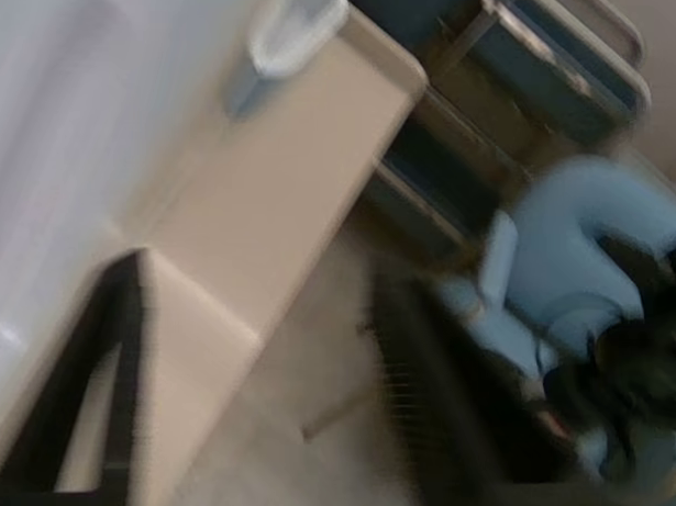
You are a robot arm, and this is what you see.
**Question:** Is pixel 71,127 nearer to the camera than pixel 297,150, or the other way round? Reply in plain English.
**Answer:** That's pixel 71,127.

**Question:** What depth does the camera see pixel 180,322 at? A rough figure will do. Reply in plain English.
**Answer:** About 505 millimeters from the camera.

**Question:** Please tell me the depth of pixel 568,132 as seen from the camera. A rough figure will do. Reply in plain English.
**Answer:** It's roughly 1839 millimeters from the lens.

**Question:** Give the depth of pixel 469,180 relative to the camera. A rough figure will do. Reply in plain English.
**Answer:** Close to 1993 millimeters.

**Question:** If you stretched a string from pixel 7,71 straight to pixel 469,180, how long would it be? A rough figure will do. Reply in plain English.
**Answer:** Close to 1918 millimeters.

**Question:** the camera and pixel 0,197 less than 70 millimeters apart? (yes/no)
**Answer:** No

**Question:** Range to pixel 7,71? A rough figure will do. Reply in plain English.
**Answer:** Close to 122 millimeters.

